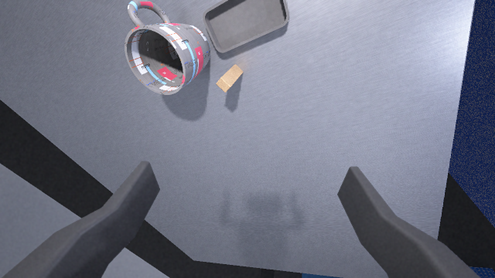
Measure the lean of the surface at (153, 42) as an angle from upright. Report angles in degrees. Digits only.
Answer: 4
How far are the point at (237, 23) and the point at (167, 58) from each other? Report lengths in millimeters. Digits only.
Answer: 131
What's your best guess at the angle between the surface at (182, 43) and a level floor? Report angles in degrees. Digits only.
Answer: 89
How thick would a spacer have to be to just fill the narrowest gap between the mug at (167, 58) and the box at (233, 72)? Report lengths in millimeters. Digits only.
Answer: 34
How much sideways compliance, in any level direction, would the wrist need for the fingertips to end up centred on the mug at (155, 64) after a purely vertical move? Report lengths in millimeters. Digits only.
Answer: 161
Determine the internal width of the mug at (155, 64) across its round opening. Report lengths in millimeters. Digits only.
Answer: 79
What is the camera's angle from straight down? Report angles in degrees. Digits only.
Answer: 40
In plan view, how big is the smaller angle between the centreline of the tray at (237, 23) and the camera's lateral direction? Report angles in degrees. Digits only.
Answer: 23
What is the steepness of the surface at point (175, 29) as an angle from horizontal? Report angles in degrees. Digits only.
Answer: 88
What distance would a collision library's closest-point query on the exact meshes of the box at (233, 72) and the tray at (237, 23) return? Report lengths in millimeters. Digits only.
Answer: 24
